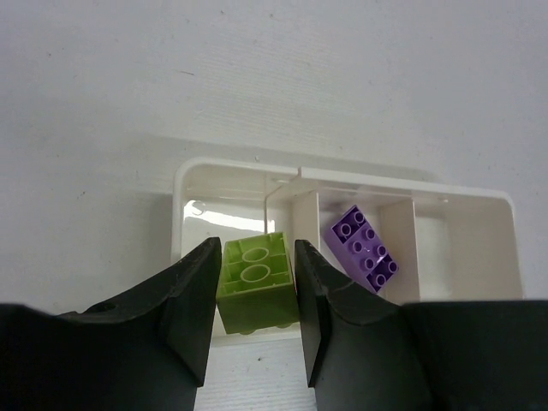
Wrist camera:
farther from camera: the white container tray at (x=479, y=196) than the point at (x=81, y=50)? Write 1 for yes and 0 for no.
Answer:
1
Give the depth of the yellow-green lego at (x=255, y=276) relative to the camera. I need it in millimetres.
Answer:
Roughly 143 millimetres from the viewpoint.
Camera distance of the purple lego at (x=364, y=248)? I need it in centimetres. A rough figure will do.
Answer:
Roughly 25 centimetres from the viewpoint.
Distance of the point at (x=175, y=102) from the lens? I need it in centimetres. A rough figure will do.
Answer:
Around 24 centimetres.
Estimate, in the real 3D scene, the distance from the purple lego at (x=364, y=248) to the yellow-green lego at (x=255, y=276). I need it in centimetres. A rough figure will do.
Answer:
They're about 13 centimetres apart.
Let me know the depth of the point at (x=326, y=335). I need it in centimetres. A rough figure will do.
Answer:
7 centimetres from the camera.
